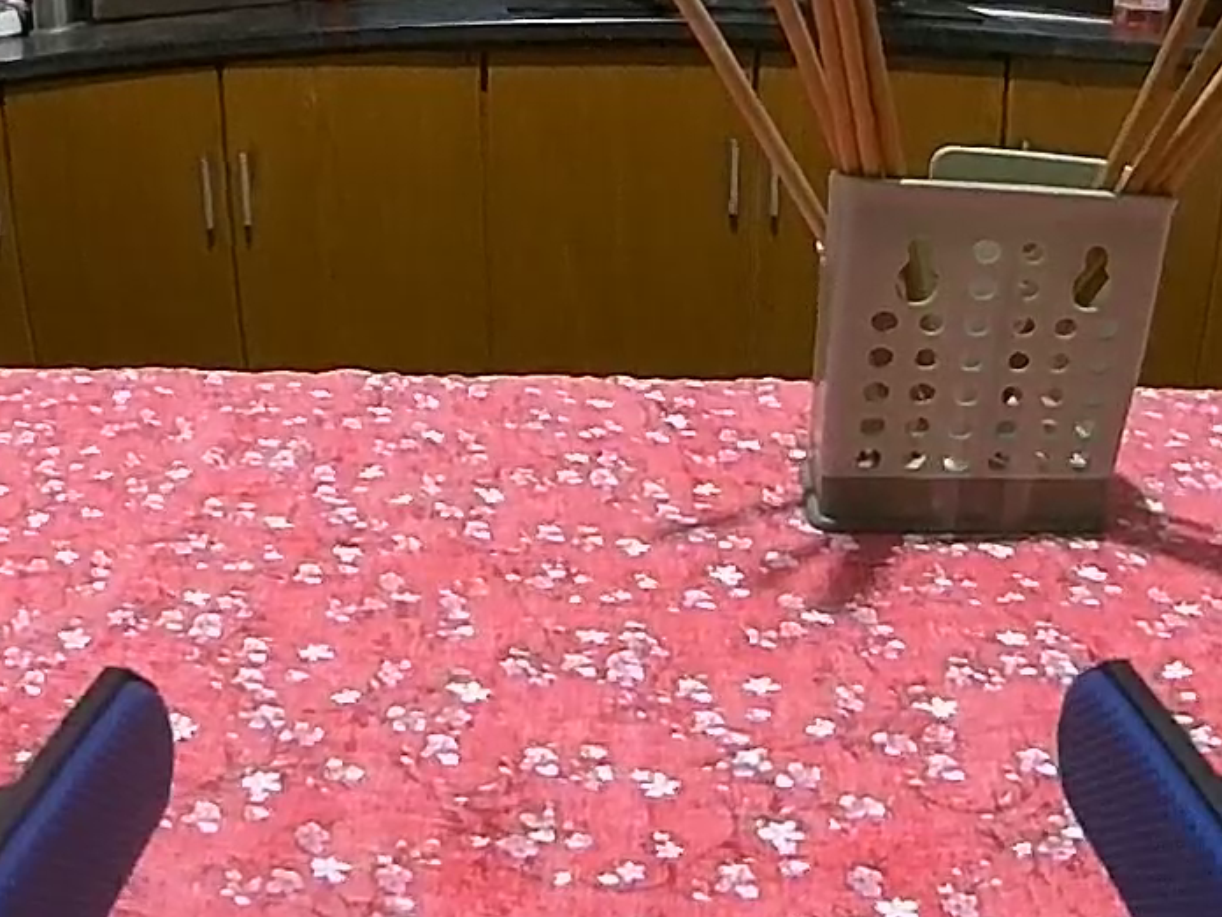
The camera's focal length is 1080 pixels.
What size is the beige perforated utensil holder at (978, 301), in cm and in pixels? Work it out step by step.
Physical span: about 15.8 cm
Edge pixels: (975, 537), (1004, 151)
Span in pixels = sqrt((1004 - 975)^2 + (537 - 151)^2) = 387 px
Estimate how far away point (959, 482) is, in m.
0.415
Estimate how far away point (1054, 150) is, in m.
1.507
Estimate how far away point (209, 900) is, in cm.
23.9
